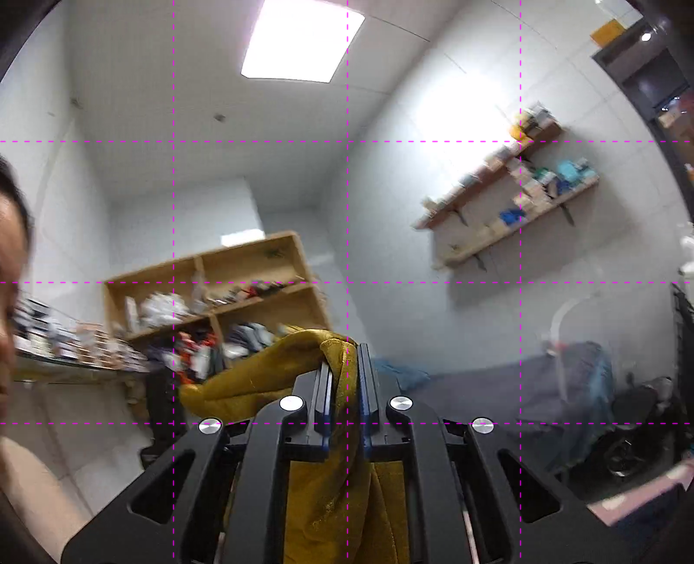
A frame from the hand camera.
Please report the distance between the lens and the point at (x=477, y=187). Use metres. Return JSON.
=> {"answer_m": 1.30}
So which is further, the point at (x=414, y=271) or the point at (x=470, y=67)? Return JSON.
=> {"answer": "point at (x=414, y=271)"}
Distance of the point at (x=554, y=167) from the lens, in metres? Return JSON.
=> {"answer_m": 0.92}
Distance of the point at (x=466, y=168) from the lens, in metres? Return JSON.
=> {"answer_m": 1.43}
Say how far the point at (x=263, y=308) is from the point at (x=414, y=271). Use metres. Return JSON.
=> {"answer_m": 1.18}
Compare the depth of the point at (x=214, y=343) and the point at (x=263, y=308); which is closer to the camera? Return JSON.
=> {"answer": "point at (x=214, y=343)"}
